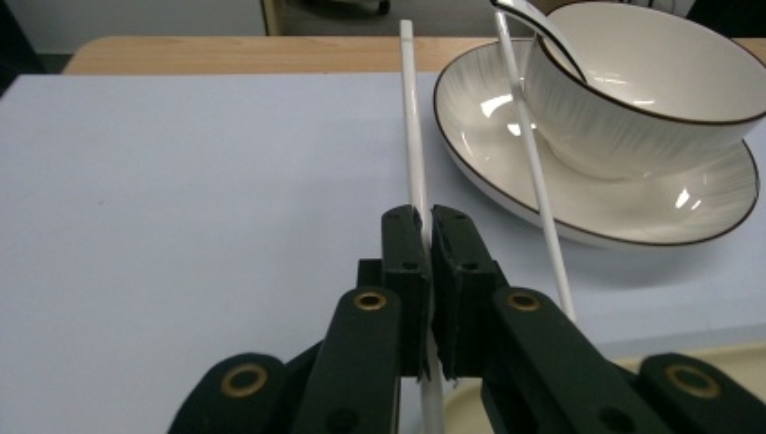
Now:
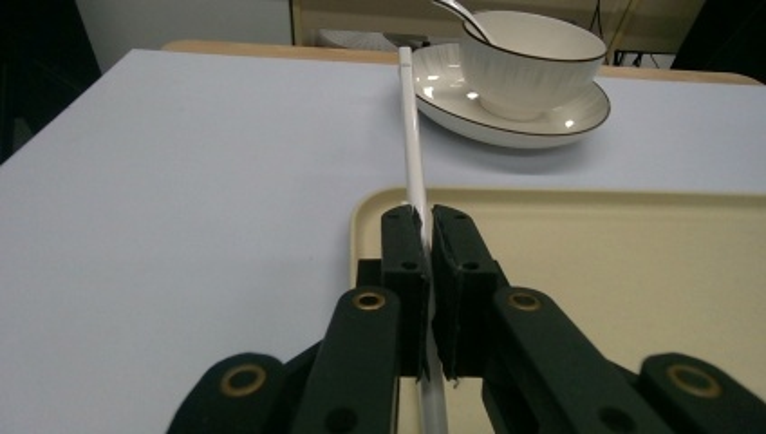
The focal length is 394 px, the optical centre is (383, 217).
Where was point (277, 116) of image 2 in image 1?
[256, 200]
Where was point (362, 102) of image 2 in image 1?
[378, 154]
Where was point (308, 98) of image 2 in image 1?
[298, 155]
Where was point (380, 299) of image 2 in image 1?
on the gripper
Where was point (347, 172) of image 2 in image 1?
hidden
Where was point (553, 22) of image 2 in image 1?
[665, 20]
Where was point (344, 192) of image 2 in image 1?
hidden
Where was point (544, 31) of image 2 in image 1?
[649, 35]
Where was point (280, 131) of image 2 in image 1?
[264, 234]
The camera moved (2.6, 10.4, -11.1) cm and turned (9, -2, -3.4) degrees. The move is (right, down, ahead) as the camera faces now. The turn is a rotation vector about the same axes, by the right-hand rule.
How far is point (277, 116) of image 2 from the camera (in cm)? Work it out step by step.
Same point in image 1: (256, 200)
Lens distortion: small
Without the rotation = (256, 200) rotated by (-9, 2, 3.4) degrees = (270, 255)
Parallax in y = 255 − 116 = 139 px
Pixels from centre = 255 − 217 = 38 px
Depth = (focal length × move down − pixels from centre × move ahead) / parallax = (394 × 10.4 − 38 × (-11.1)) / 139 = (4097.6 − (-421.8)) / 139 = 4519.4 / 139 = 32.5 cm
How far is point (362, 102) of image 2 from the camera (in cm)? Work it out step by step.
Same point in image 1: (378, 154)
Lens distortion: small
Without the rotation = (378, 154) rotated by (-9, 2, 3.4) degrees = (394, 217)
Parallax in y = 217 − 102 = 115 px
Pixels from centre = 217 − 217 = 0 px
Depth = (focal length × move down − pixels from centre × move ahead) / parallax = (394 × 10.4 − 0 × (-11.1)) / 115 = (4097.6 − 0) / 115 = 4097.6 / 115 = 35.6 cm
